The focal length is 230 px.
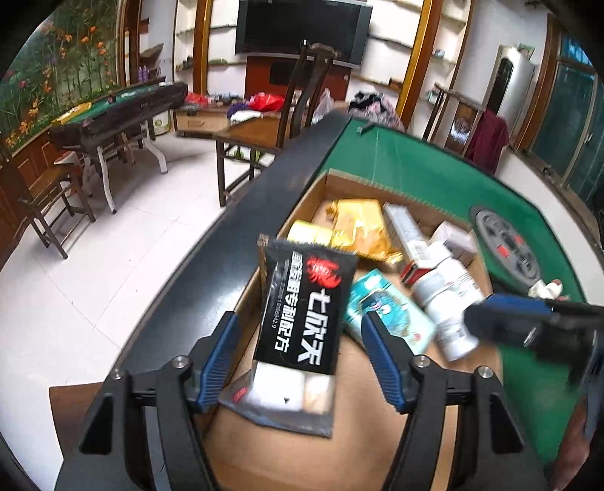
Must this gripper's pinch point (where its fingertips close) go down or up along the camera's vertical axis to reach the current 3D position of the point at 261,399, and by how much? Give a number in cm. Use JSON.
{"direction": "down", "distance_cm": 4.1}

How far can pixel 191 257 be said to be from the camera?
7.68 inches

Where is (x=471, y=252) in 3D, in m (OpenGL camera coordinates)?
(0.193, 0.001, -0.210)

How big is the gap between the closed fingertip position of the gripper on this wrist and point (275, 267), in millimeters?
33

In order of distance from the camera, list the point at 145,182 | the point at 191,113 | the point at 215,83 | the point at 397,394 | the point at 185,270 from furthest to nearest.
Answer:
the point at 215,83, the point at 145,182, the point at 191,113, the point at 185,270, the point at 397,394

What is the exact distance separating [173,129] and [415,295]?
10.171 ft

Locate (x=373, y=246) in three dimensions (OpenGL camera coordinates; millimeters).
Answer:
(66, 7, -203)

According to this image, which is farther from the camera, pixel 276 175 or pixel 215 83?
pixel 215 83

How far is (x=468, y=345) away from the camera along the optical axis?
0.440ft

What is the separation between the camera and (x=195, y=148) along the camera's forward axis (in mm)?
1963

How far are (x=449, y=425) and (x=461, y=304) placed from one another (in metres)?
0.103

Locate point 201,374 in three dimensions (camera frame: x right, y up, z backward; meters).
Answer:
(-0.034, -0.042, -0.068)

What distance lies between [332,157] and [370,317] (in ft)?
1.113

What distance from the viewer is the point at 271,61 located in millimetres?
1720

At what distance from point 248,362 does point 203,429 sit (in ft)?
0.190

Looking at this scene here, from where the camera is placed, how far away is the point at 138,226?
1.202 meters

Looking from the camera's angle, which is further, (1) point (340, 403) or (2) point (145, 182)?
(2) point (145, 182)

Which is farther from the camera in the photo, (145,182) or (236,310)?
(145,182)

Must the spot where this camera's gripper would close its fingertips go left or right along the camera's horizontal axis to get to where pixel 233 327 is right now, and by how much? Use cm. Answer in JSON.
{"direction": "left", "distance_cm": 3.2}

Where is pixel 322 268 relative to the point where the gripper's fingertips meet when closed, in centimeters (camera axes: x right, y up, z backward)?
(1.4, 2.5, -2.1)

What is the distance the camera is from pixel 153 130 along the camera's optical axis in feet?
6.723

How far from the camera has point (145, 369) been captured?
0.405 feet

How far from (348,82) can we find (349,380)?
7.891 feet

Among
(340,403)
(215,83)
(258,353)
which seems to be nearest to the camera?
(258,353)

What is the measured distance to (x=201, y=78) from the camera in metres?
1.906

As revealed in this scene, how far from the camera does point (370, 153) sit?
0.421 m

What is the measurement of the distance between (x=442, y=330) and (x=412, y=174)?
33.7 cm
